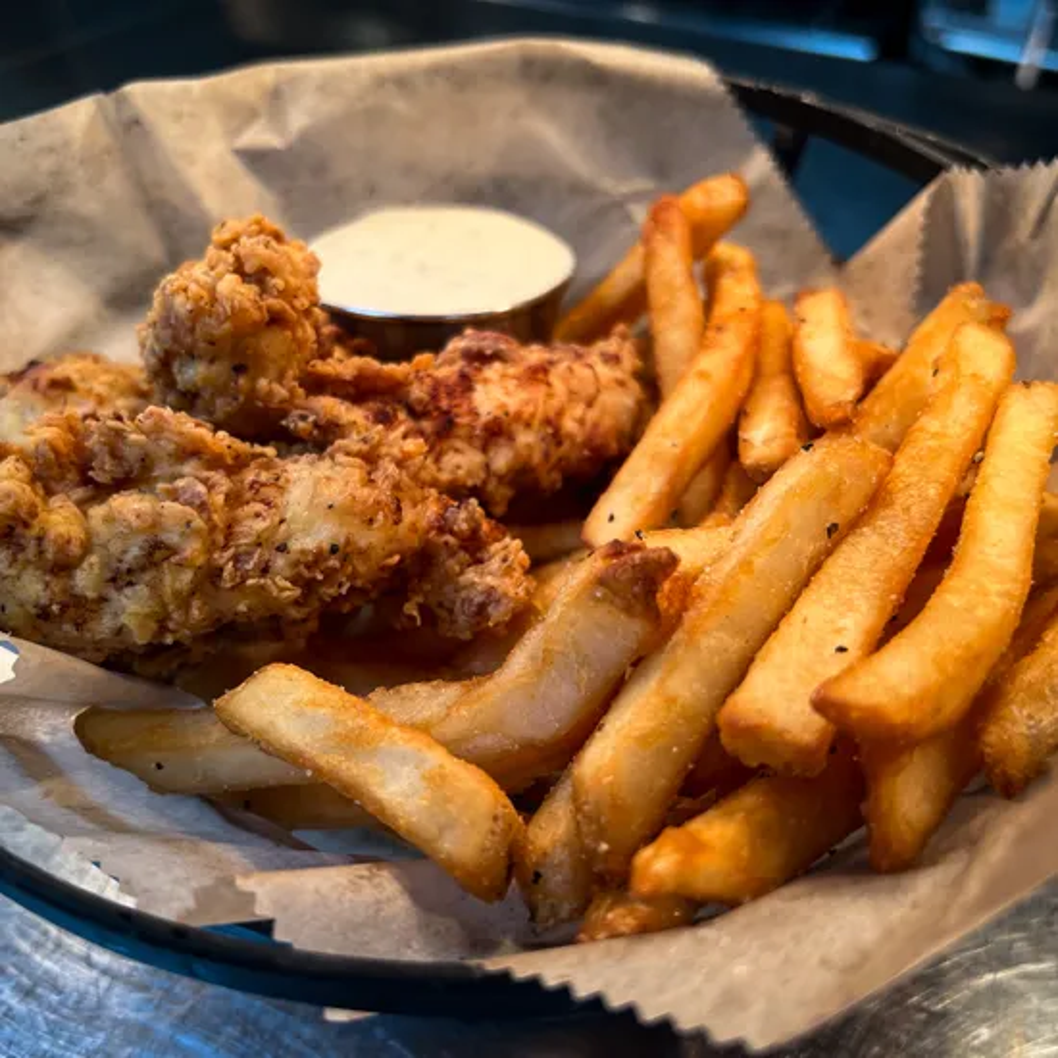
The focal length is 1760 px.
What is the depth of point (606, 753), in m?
0.28
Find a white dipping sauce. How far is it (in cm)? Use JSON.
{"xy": [439, 262], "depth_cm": 43.7}
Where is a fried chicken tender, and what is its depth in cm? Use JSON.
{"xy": [372, 404], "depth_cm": 35.5}
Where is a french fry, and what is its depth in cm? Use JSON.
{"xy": [864, 570], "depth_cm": 28.8}
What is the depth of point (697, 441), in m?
0.34
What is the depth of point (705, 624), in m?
0.28
